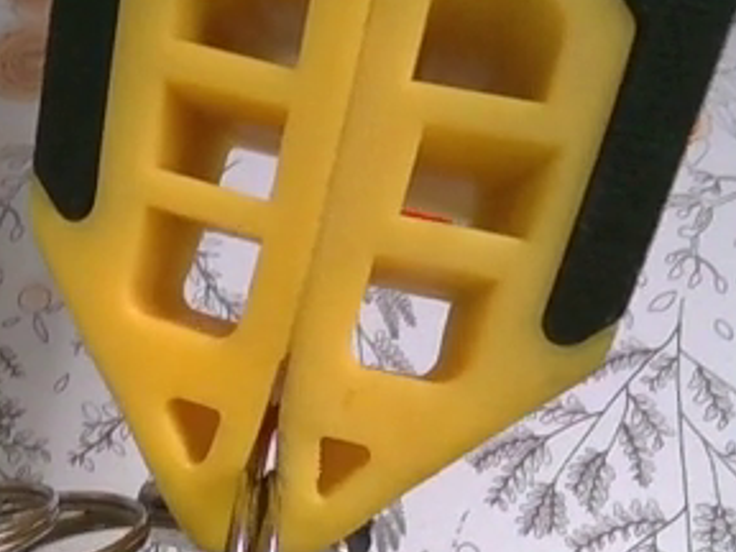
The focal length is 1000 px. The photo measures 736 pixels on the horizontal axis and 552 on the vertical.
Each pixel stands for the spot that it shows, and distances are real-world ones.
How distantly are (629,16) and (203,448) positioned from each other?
5.2 centimetres

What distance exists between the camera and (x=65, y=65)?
82 millimetres

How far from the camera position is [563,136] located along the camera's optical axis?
0.266 feet

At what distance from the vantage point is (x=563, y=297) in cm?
8.4

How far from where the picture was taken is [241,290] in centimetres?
27.6

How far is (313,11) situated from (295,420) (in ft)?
0.118

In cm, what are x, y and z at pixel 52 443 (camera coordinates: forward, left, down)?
(23.8, 7.8, 4.2)

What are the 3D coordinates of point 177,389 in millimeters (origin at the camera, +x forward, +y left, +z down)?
(89, 17, 10)

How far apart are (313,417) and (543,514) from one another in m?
0.174

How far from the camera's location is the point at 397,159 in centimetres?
8.2

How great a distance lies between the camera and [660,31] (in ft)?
0.257

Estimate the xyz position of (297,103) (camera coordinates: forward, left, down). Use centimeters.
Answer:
(8.1, 0.6, -1.4)

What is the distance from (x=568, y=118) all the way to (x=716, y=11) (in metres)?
0.013

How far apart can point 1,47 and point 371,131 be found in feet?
0.902

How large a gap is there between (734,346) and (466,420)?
223mm

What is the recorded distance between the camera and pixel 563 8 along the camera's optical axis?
78mm

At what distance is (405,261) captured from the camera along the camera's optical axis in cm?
8.5

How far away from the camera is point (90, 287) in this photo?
0.087 m
